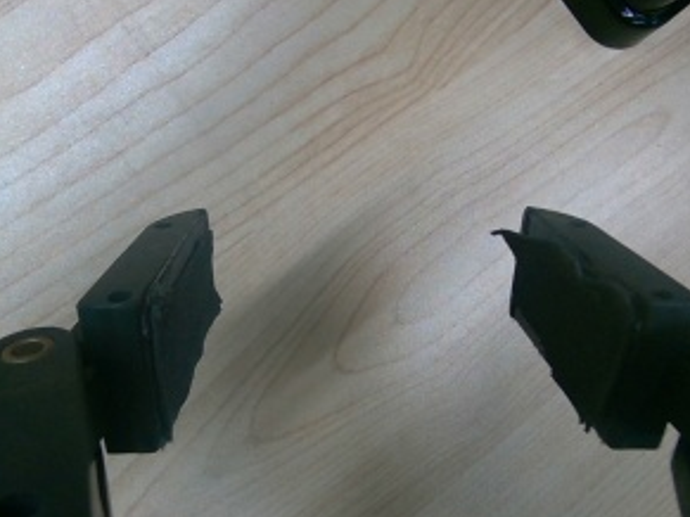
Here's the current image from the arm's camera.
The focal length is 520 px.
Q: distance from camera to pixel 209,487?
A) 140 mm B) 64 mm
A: A
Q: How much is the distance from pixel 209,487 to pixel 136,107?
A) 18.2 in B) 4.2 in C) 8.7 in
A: B
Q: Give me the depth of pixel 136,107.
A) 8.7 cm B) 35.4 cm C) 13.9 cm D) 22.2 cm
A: C
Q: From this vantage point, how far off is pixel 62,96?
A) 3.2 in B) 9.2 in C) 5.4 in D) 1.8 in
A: C
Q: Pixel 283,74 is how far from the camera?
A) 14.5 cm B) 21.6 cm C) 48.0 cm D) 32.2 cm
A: A
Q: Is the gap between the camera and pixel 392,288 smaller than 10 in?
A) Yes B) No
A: A
